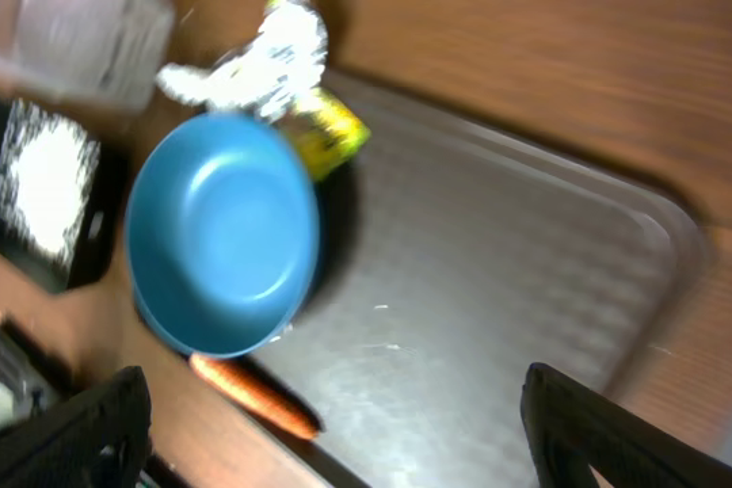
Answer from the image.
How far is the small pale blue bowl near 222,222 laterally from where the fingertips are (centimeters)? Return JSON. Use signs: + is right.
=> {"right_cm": -9.9}
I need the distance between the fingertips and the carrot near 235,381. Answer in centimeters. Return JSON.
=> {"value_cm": 31.2}
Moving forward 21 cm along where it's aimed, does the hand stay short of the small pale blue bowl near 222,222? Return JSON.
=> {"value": true}
